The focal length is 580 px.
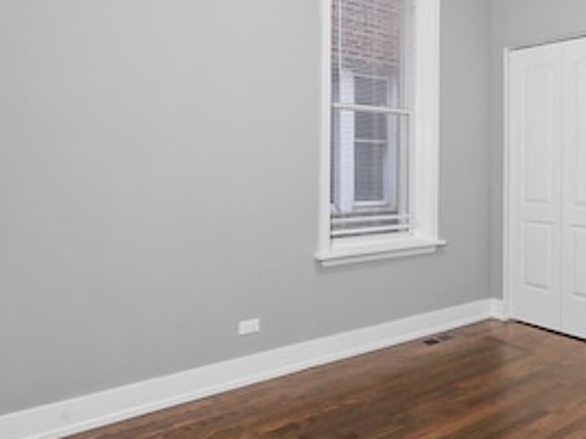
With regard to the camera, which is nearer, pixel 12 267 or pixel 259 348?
pixel 12 267

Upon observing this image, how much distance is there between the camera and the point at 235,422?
10.2 feet

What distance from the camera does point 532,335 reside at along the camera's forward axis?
421 cm

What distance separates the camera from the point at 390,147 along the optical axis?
4.30 meters

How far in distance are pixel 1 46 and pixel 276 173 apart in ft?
5.05

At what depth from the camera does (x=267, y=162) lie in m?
3.59

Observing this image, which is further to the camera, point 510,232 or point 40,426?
point 510,232

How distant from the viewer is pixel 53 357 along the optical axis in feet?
10.0

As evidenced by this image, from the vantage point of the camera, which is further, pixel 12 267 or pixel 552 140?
pixel 552 140

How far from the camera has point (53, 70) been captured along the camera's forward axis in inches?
115

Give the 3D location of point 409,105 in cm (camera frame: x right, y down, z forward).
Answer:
(93, -89, 434)

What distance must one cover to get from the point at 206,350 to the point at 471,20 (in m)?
3.20

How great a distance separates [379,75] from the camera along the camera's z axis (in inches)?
164

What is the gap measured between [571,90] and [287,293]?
256cm

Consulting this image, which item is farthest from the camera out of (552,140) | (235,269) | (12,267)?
(552,140)

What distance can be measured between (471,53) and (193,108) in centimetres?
244

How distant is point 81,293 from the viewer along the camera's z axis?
310 cm

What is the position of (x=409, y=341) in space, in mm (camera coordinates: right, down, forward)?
(887, 883, 4222)

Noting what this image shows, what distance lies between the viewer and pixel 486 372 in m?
3.52

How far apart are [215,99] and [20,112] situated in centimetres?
96

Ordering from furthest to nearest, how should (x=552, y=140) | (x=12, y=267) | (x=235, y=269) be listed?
(x=552, y=140)
(x=235, y=269)
(x=12, y=267)

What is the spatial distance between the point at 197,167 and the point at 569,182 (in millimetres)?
2712

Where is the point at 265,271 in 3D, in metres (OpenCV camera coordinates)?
(-0.13, 0.30, 3.64)
